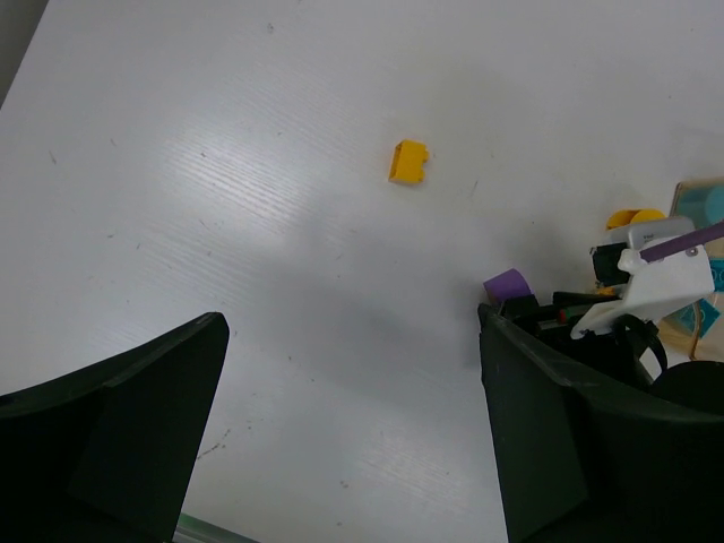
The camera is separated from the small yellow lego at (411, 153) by 35.2 centimetres.
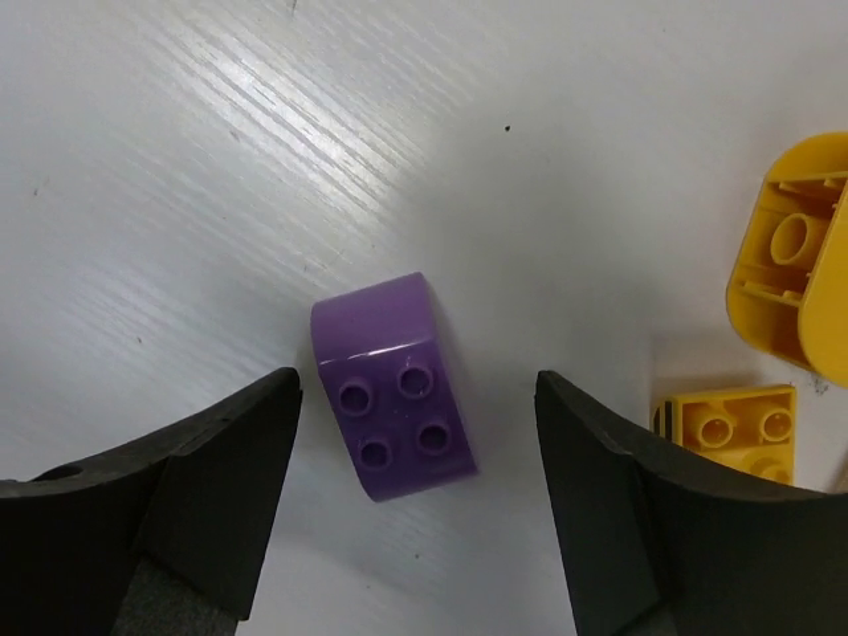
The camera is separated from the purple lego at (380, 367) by 13.1 centimetres.
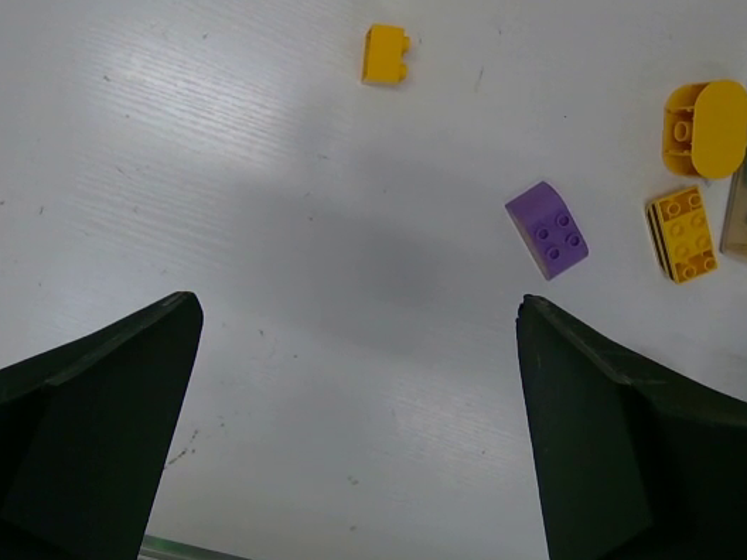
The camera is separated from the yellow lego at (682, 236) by 37.9 centimetres.
